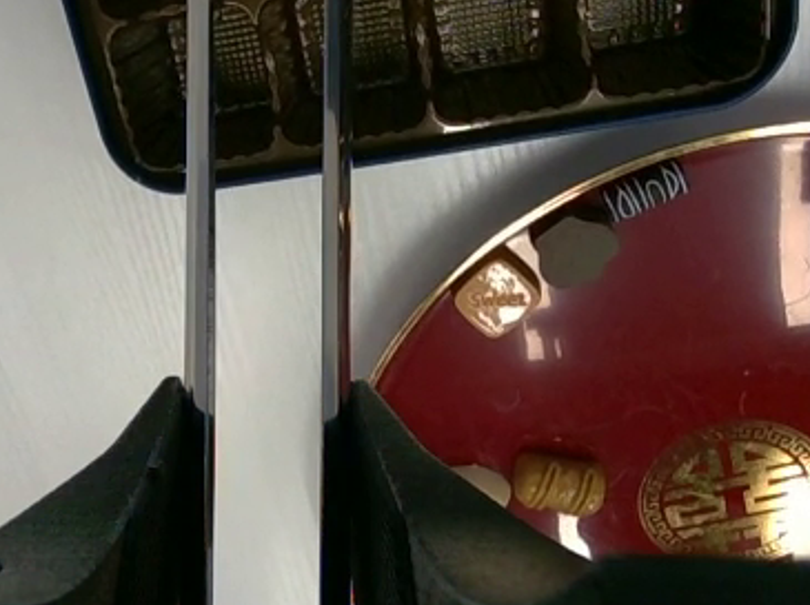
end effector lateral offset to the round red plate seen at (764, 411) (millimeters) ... right by 177
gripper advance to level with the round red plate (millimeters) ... 84
